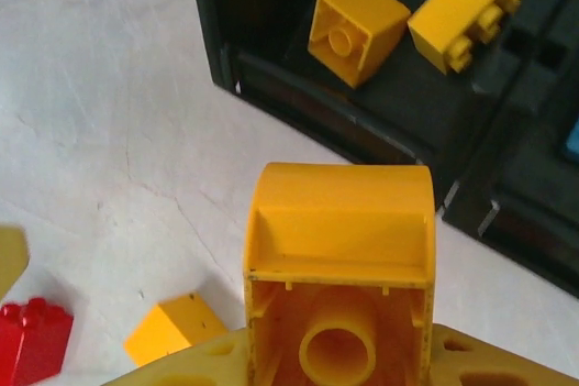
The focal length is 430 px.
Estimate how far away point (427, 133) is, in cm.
20.0
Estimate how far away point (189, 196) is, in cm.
24.2
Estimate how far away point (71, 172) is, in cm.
26.9
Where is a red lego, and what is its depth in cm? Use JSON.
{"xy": [26, 335], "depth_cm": 23.7}
